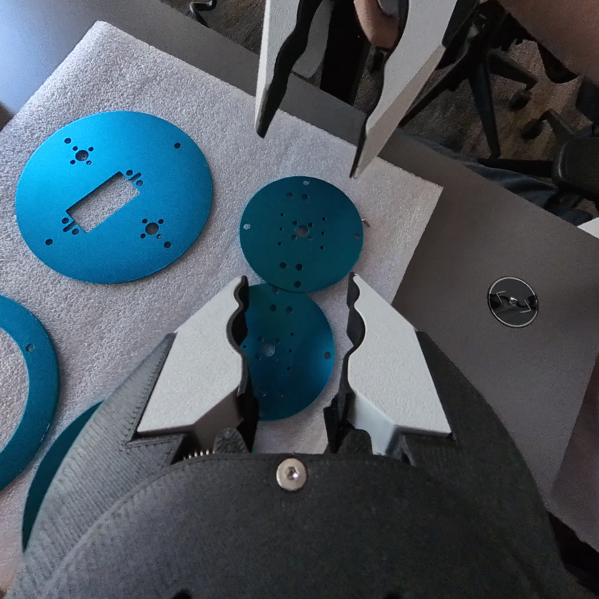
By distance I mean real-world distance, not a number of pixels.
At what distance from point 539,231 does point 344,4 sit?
14.92 inches

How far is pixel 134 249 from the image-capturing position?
0.511 feet

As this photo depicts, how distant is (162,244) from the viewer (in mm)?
157

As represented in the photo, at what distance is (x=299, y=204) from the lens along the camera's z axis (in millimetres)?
164

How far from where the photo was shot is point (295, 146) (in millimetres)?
177

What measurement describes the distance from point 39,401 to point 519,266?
0.31 m

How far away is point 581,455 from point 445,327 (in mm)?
150

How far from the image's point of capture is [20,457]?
133mm

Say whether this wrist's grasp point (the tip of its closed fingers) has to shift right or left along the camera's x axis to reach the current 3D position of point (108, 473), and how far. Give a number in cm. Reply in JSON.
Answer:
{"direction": "left", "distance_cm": 4.1}

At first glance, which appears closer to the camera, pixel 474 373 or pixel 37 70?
pixel 474 373

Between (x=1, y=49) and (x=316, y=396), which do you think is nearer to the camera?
(x=316, y=396)

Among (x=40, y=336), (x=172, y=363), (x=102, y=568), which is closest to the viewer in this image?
(x=102, y=568)

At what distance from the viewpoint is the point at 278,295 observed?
15.5 cm

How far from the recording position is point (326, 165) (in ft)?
0.57

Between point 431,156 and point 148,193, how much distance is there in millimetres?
199

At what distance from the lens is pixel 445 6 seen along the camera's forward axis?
4.28 inches

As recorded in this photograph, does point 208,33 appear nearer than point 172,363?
No

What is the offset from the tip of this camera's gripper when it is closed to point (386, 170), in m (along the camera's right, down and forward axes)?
(0.062, -0.077, 0.024)

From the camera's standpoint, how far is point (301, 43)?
13.3 centimetres

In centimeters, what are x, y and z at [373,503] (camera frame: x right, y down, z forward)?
(1.4, 3.7, 4.6)

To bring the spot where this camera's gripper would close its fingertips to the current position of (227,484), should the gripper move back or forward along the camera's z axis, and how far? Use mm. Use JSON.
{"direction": "back", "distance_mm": 104}

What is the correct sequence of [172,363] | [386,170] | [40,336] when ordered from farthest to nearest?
[386,170]
[40,336]
[172,363]

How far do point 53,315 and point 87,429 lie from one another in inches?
5.01

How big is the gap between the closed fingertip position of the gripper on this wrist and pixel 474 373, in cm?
12.7

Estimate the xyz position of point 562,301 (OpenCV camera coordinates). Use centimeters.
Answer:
(17.9, 0.1, 17.0)

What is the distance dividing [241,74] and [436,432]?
0.25 m

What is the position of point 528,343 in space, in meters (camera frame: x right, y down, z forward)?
(0.150, 0.029, 0.164)
